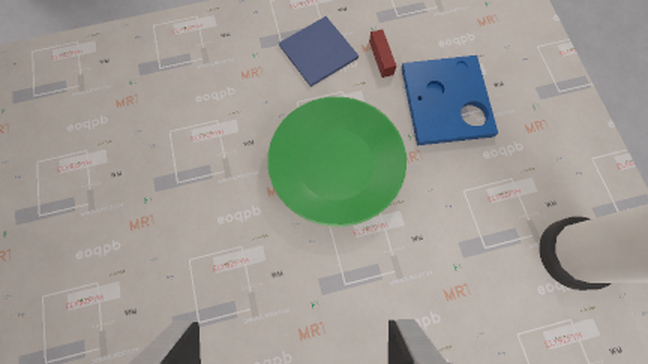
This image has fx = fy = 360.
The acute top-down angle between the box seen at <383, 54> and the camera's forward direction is 15°.
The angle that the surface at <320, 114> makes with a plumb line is 59°.
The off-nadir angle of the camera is 18°.
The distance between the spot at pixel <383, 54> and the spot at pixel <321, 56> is 9.0 centimeters.
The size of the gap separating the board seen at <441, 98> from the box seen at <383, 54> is 1.3 centimeters.
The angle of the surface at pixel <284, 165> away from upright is 59°.
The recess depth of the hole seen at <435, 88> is 0.8 centimeters.
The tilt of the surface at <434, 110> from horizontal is 0°.
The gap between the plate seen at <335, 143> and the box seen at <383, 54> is 6.0 centimeters.
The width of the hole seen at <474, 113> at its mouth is 3.9 centimeters.
